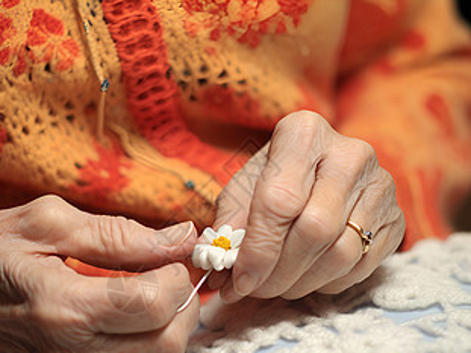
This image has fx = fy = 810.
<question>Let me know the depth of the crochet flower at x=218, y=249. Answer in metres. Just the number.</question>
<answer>0.361</answer>
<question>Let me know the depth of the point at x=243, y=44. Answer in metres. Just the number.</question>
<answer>0.412</answer>
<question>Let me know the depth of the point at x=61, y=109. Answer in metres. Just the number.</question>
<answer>0.408</answer>
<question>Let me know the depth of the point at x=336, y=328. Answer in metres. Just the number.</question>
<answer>0.376</answer>
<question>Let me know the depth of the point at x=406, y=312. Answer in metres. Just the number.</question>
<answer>0.382</answer>
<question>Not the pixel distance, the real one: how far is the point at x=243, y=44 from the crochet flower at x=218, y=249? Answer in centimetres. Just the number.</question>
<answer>11.5</answer>
